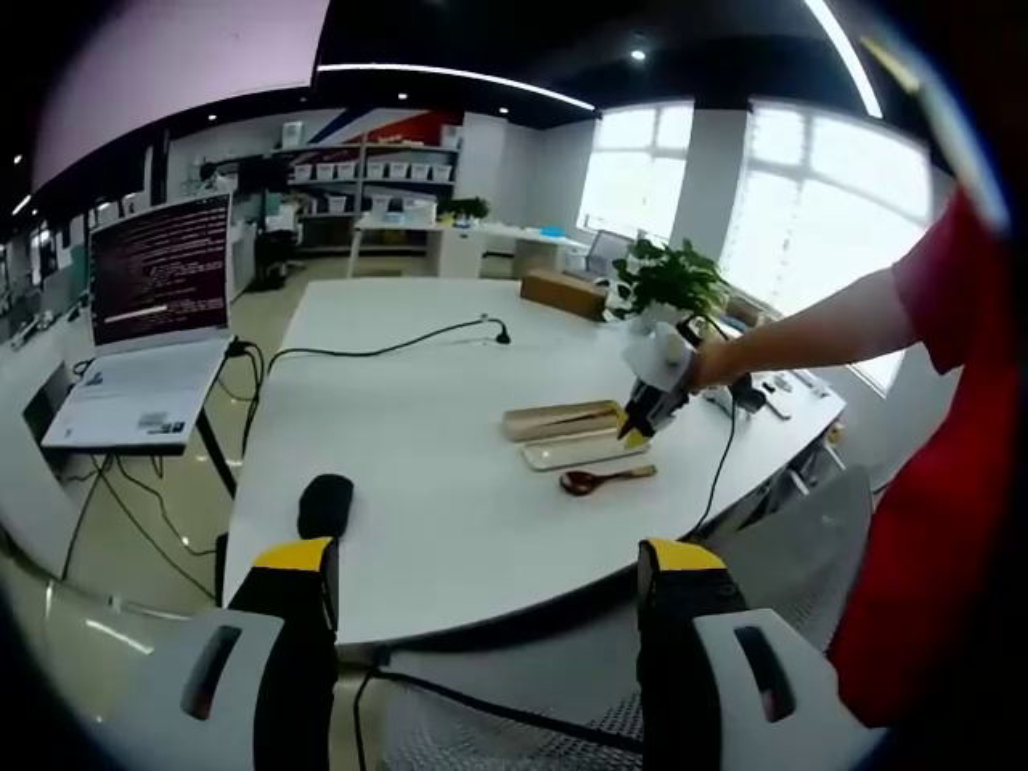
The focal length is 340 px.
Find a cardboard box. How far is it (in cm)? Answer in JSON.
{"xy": [566, 293], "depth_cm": 113.7}
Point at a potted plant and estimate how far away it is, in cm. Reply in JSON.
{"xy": [669, 285], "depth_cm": 105.0}
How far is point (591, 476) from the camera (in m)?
0.48
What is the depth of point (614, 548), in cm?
38.1
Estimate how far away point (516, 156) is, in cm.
502.6
